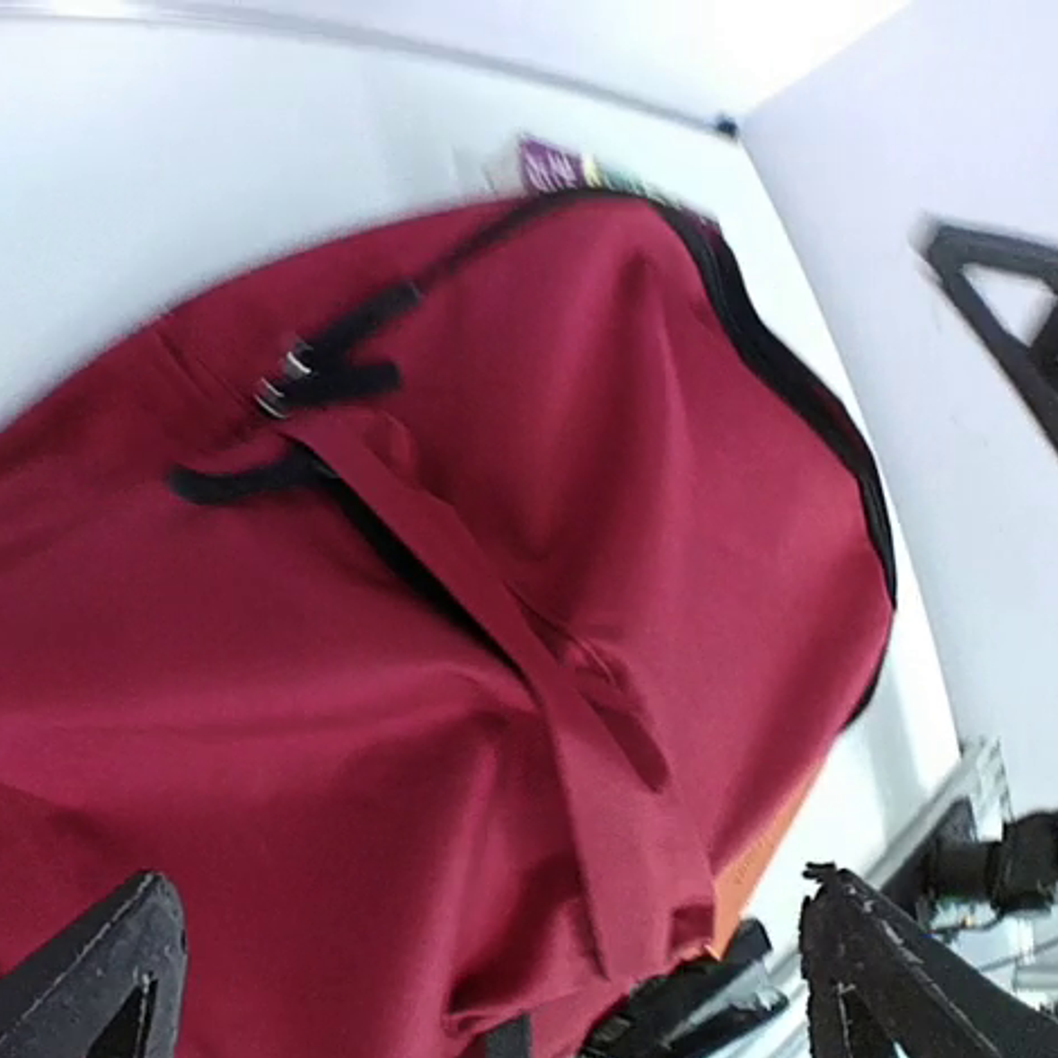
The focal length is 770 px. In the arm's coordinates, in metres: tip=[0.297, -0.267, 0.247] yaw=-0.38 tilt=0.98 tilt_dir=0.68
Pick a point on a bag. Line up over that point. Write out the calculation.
Bag: at (364, 655)
Where the gripper would land: (231, 851)
Gap right in the image: about 0.015 m
Gap up in the image: about 0.051 m
Image right, in the arm's axes = (cos(yaw), sin(yaw)) = (cos(-0.38), sin(-0.38)) = (0.929, -0.371)
Image up, in the arm's axes = (-sin(yaw), cos(yaw)) = (0.371, 0.929)
Move = gap right * image right + gap up * image up = 0.015 * (0.929, -0.371) + 0.051 * (0.371, 0.929) = (0.033, 0.042) m
Target = tip + move = (0.297, -0.267) + (0.033, 0.042) = (0.330, -0.225) m
Distance to move = sqrt(0.033^2 + 0.042^2) = 0.053 m
Lined up before the move (within 0.02 m)? 0.053 >= 0.02, so no
